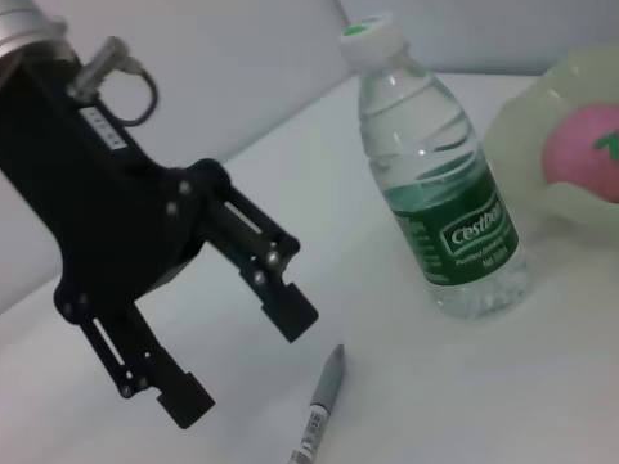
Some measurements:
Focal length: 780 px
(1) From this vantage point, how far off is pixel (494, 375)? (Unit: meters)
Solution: 0.403 m.
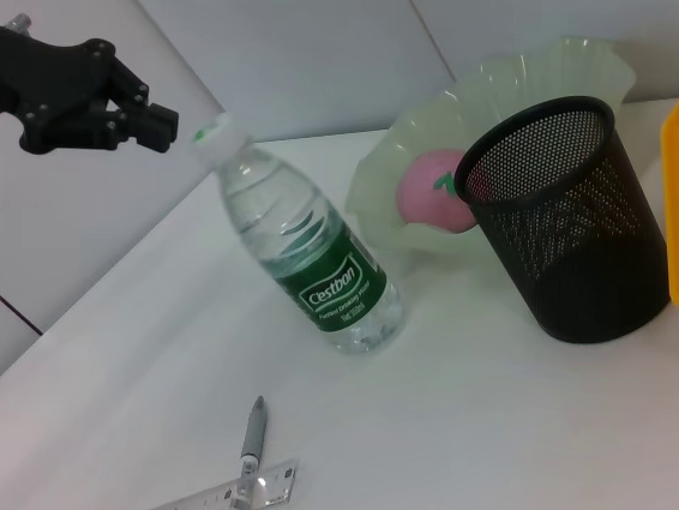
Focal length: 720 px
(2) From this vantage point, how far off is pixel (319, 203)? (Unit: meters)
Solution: 0.440 m.
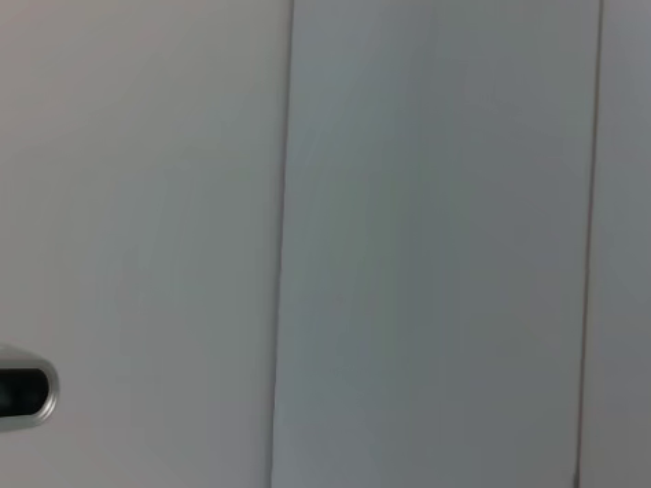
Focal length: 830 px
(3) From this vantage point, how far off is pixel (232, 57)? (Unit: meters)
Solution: 0.863 m.
